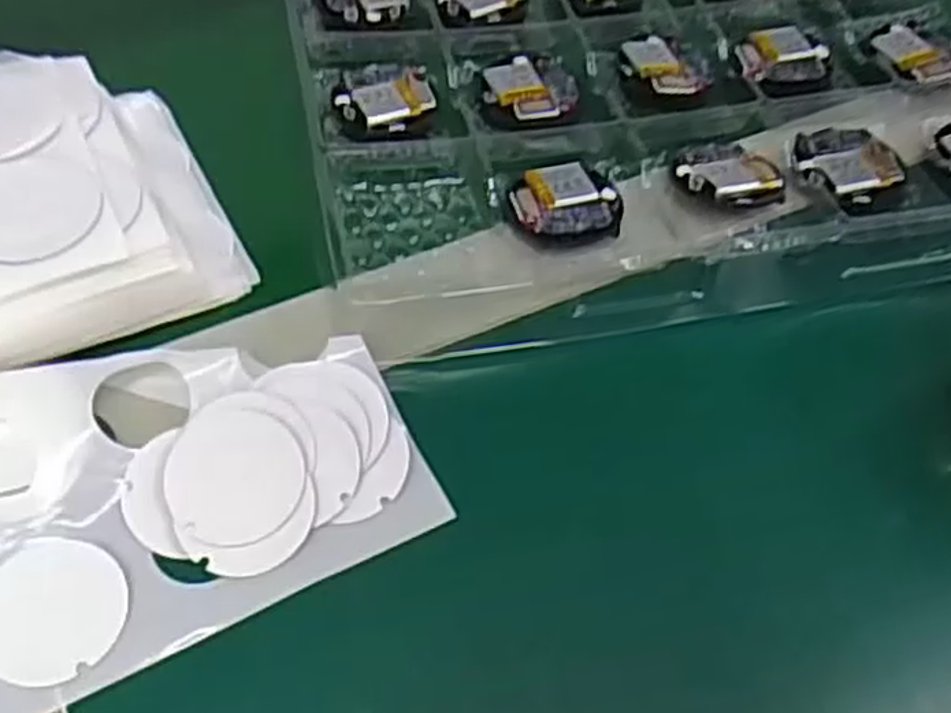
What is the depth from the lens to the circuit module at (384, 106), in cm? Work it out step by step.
Edge pixels: (331, 106), (437, 96)
Real span across the line of sight ≈ 4.2 cm
Apparent span = sqrt((437 - 331)^2 + (106 - 96)^2) = 106 px
Focal length ≈ 970 px
Distance from the camera = focal length * real span / apparent span = 970 * 4.2 / 106 = 38.4 cm
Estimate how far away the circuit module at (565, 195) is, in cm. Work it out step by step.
Edge pixels: (506, 200), (623, 200)
Real span across the line of sight ≈ 4.3 cm
Apparent span = 623 - 506 = 117 px
Distance from the camera = focal length * real span / apparent span = 970 * 4.3 / 117 = 35.6 cm
